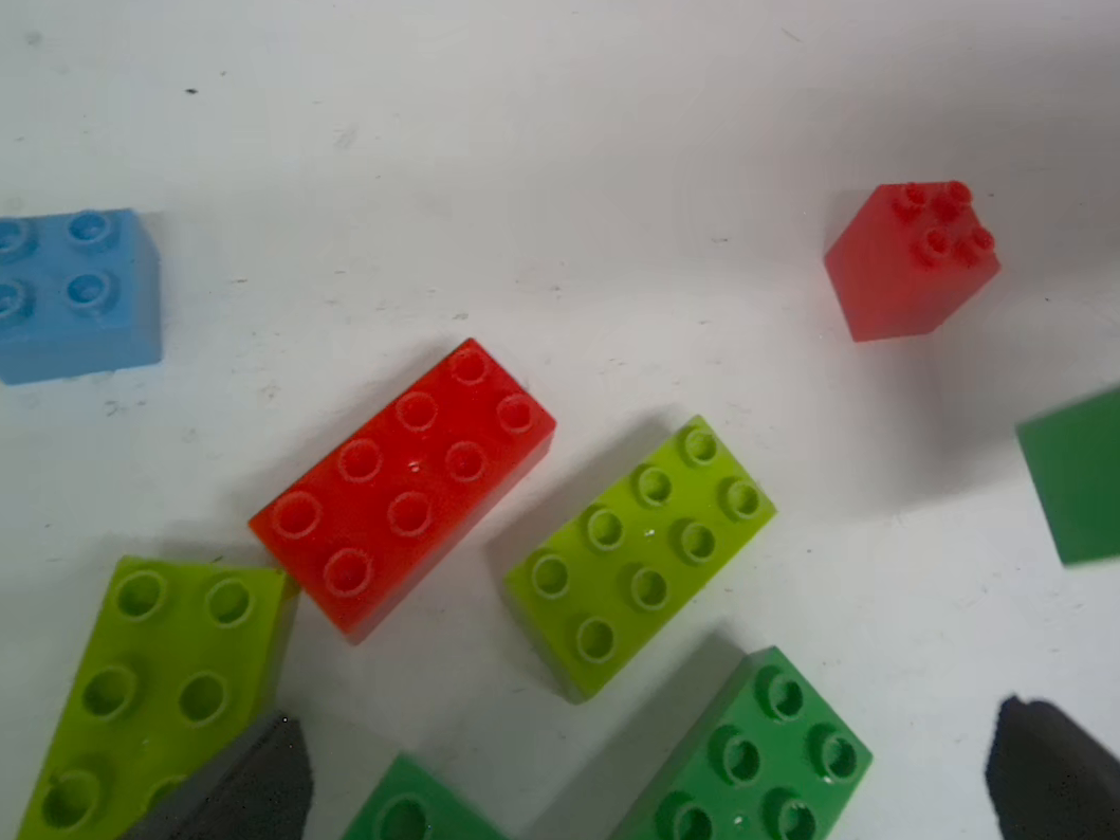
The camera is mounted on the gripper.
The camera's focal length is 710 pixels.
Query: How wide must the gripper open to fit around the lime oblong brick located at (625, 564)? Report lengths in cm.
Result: 3.1 cm
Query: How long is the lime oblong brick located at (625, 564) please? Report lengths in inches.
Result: 2.5 in
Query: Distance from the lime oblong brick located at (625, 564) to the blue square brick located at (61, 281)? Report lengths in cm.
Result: 14.0 cm
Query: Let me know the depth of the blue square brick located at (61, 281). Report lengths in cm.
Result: 15.9 cm
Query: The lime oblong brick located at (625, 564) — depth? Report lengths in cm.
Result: 16.7 cm
